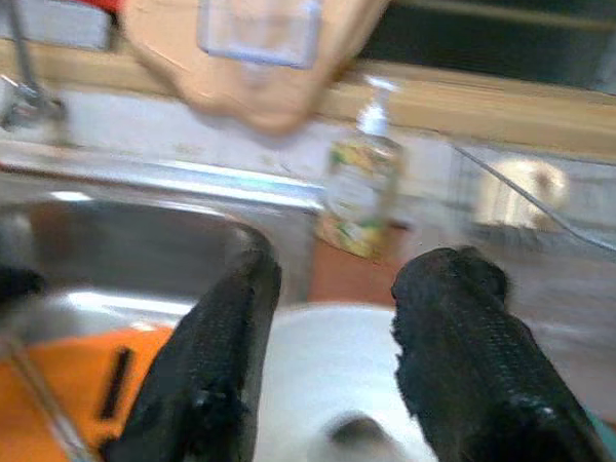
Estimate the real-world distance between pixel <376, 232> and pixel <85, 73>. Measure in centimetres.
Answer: 44.7
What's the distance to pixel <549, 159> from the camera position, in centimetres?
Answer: 53.6
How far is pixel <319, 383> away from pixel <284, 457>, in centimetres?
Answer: 4.2
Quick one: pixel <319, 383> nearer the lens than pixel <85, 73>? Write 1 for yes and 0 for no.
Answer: 1
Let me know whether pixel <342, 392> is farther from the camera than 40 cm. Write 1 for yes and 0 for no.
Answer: 0
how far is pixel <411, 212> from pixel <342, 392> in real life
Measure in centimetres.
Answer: 34.6
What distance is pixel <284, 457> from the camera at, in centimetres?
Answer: 21.4
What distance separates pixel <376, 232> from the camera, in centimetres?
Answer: 45.4
